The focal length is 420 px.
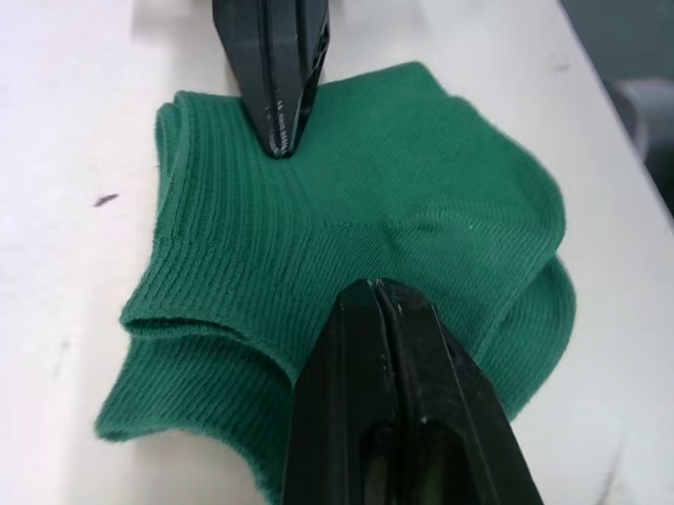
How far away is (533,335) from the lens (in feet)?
0.305

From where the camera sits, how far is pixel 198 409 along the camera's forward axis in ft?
0.248

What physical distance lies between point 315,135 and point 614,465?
112mm

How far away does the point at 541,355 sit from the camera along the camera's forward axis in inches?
3.60

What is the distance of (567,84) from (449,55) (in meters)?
0.043

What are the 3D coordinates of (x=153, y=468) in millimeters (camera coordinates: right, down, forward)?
(-38, 44, 85)

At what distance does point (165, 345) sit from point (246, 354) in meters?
0.016

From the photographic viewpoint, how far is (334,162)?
0.118 m

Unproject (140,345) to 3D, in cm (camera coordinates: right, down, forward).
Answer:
(-3.9, 1.8, 8.2)

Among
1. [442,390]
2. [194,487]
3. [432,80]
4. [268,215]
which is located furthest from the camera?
[432,80]

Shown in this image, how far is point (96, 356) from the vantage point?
0.327ft

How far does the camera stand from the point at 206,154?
0.107 metres

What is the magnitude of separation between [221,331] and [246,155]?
54 millimetres

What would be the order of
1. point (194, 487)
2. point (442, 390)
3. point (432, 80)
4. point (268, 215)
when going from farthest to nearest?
point (432, 80) > point (268, 215) > point (194, 487) > point (442, 390)

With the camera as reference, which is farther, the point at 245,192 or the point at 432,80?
the point at 432,80

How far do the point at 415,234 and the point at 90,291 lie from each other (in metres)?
0.085

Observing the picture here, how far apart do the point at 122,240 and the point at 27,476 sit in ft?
0.189

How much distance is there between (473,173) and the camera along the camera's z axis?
11.2 cm

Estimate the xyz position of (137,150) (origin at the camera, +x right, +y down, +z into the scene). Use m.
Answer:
(-0.060, -0.031, 0.125)

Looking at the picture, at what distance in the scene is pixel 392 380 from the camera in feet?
0.202

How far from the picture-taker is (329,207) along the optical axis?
0.360 ft

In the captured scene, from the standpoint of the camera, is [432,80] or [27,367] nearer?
[27,367]

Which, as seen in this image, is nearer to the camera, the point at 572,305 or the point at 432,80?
the point at 572,305
